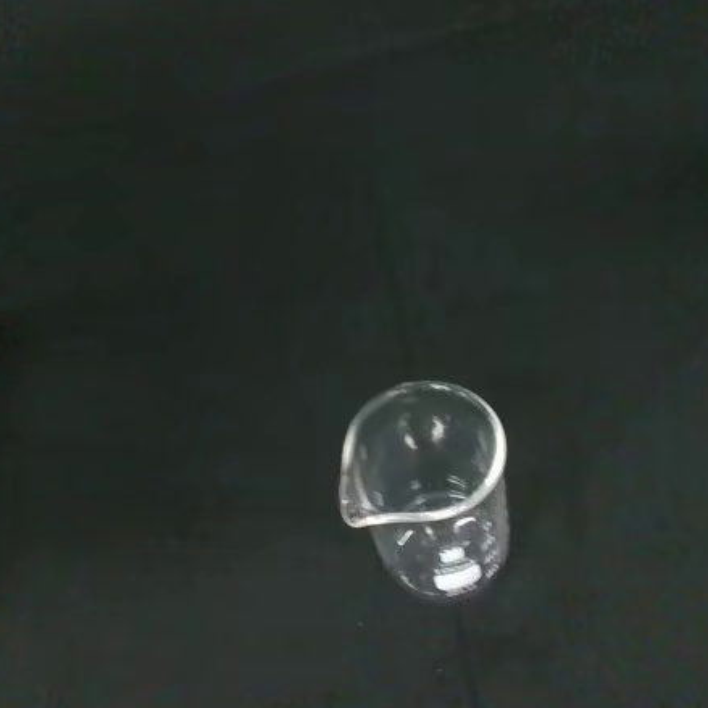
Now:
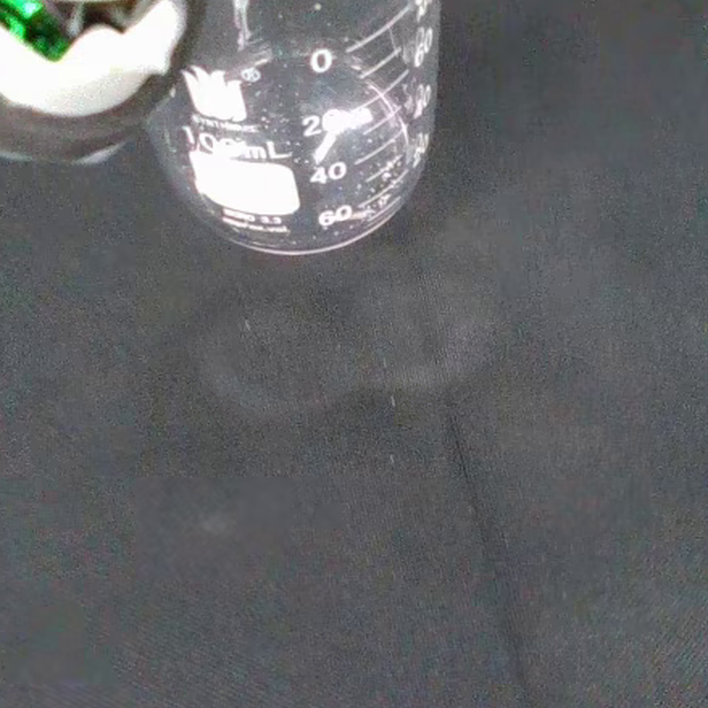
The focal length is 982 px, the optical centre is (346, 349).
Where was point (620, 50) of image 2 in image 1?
[587, 434]
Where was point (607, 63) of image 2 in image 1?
[578, 443]
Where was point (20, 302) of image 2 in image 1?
[241, 605]
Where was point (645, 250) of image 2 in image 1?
[596, 570]
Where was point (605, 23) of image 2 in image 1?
[578, 415]
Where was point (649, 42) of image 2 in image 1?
[605, 428]
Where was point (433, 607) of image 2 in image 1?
out of view
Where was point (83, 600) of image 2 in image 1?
out of view
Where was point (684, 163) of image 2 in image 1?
[623, 511]
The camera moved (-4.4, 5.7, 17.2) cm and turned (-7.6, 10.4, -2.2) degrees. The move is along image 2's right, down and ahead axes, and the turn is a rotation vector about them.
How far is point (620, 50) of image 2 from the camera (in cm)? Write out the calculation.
In image 1: (587, 434)
Lens distortion: small
Corrected for the turn = (587, 434) rotated by (7.6, -10.4, 2.2) degrees = (403, 308)
Shift in y = 308 - 50 = 258 px
Pixels from centre = 308 - 349 = -41 px
Depth = (focal length * move down - pixels from centre * move ahead) / shift = (982 * 5.7 - (-41) * 17.2) / 258 = (5597.4 - (-705.2)) / 258 = 6302.6 / 258 = 24.4 cm
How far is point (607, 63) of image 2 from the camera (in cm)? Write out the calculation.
In image 1: (578, 443)
Lens distortion: small
Corrected for the turn = (578, 443) rotated by (7.6, -10.4, 2.2) degrees = (394, 317)
Shift in y = 317 - 63 = 254 px
Pixels from centre = 317 - 349 = -32 px
Depth = (focal length * move down - pixels from centre * move ahead) / shift = (982 * 5.7 - (-32) * 17.2) / 254 = (5597.4 - (-550.4)) / 254 = 6147.8 / 254 = 24.2 cm
